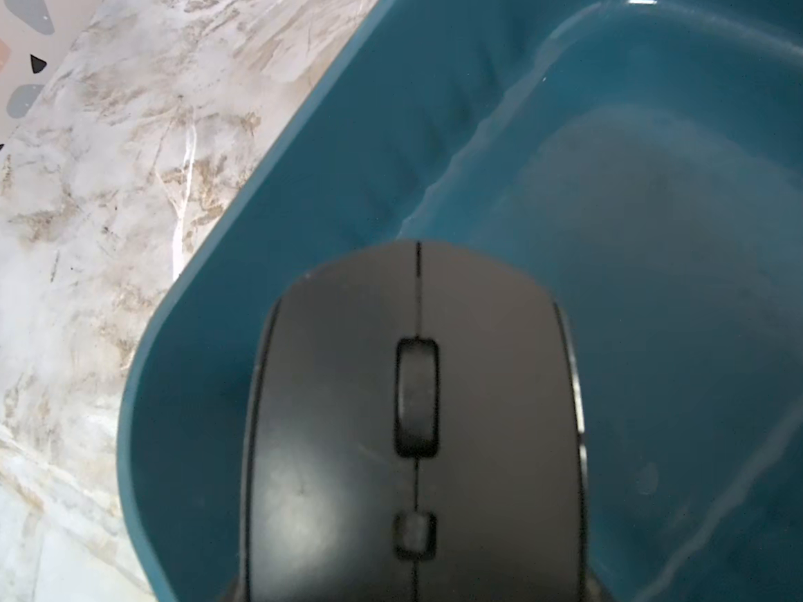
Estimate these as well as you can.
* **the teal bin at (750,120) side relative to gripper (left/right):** right
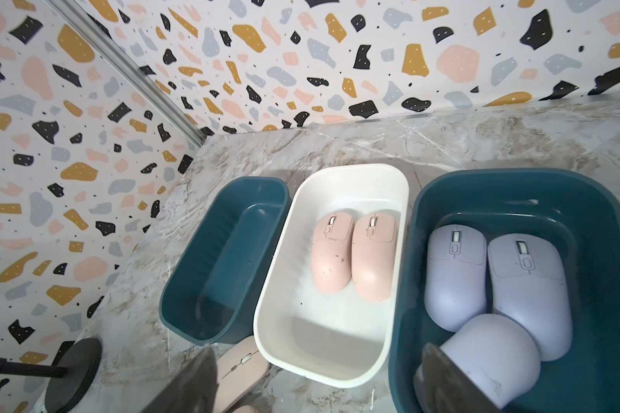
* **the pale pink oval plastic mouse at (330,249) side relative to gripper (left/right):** right
